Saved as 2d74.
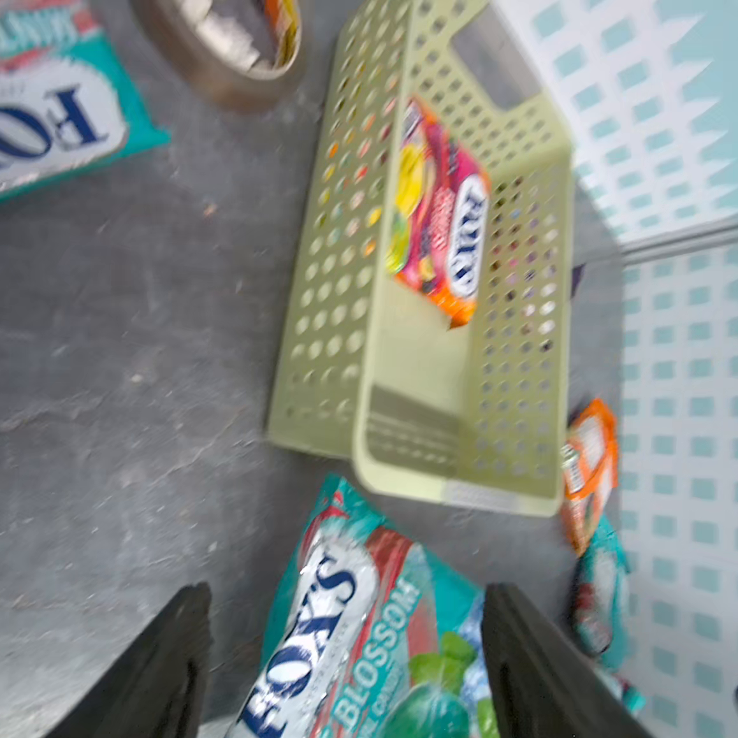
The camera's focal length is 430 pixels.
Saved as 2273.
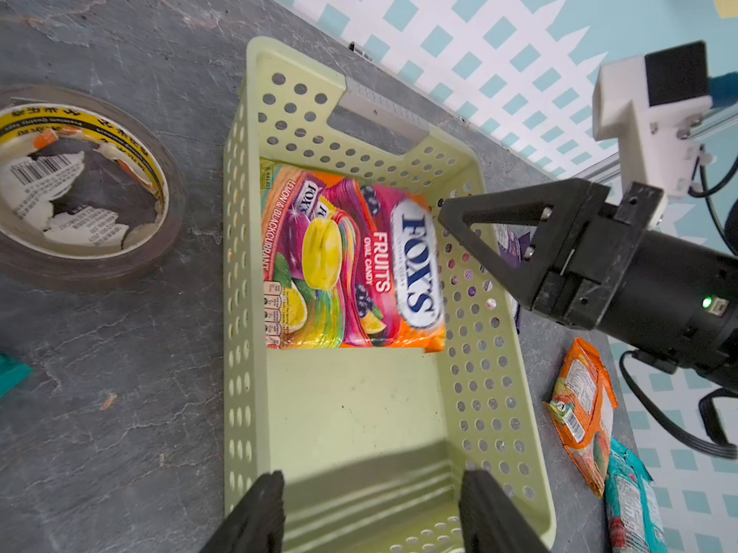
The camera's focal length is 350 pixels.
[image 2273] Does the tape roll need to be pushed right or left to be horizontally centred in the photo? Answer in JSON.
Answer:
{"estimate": "right"}
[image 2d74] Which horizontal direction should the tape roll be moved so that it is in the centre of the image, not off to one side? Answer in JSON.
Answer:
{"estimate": "right"}
